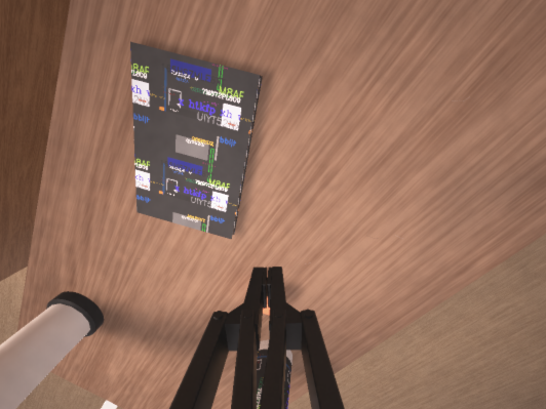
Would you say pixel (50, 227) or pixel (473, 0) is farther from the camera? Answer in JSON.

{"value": "pixel (50, 227)"}

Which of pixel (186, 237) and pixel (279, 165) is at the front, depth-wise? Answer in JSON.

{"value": "pixel (279, 165)"}

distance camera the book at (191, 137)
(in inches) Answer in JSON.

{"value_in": 9.6}

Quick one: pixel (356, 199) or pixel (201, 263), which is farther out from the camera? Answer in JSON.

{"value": "pixel (201, 263)"}

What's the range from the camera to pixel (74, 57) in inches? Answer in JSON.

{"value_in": 9.6}

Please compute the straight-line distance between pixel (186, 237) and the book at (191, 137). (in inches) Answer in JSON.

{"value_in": 5.4}

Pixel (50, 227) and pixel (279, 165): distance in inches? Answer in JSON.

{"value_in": 14.1}

